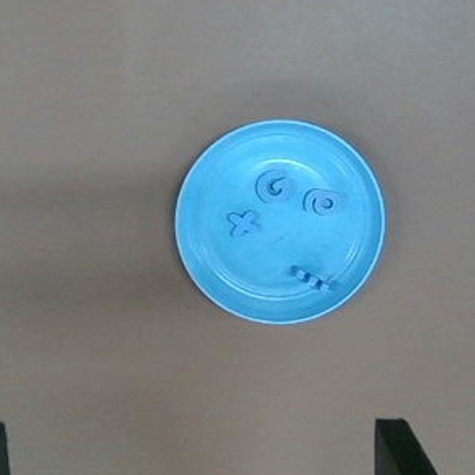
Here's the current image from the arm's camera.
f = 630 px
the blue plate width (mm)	197
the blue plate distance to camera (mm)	606
